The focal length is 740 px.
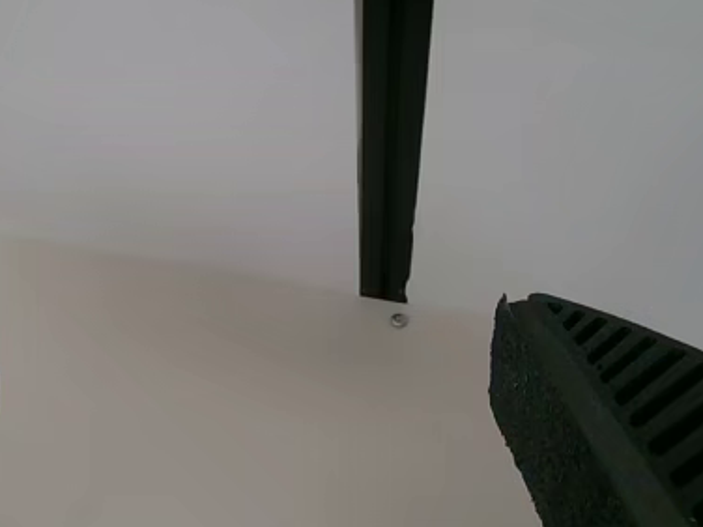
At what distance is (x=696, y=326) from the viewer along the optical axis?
1.841ft

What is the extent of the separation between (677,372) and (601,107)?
377 mm

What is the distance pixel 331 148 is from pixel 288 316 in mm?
165

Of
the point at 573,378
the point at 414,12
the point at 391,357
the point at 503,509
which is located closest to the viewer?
the point at 573,378

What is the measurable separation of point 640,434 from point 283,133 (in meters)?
0.444

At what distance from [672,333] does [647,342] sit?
518 mm

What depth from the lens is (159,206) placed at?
0.593 metres

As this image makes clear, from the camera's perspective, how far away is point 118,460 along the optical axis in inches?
20.71

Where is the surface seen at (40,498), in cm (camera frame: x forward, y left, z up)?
(50.7, 22.3, -16.8)

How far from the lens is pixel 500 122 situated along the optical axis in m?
0.460

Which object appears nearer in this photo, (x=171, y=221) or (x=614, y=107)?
(x=614, y=107)

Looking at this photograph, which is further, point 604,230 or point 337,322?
point 337,322

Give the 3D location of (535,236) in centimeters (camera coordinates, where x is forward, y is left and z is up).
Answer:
(52.7, -12.8, 1.9)

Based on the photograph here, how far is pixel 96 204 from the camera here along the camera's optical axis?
0.610 meters

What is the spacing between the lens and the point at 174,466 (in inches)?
20.64

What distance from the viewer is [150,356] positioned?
58.5 cm

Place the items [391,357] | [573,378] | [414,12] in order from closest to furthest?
[573,378] → [414,12] → [391,357]

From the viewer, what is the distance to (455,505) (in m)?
0.507

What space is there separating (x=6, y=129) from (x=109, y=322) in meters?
0.176

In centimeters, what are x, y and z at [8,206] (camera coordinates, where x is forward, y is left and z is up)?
(63.7, 30.8, 5.1)

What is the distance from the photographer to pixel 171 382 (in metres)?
0.569

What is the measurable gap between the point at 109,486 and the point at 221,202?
0.228 meters

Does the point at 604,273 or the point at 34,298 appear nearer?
the point at 604,273
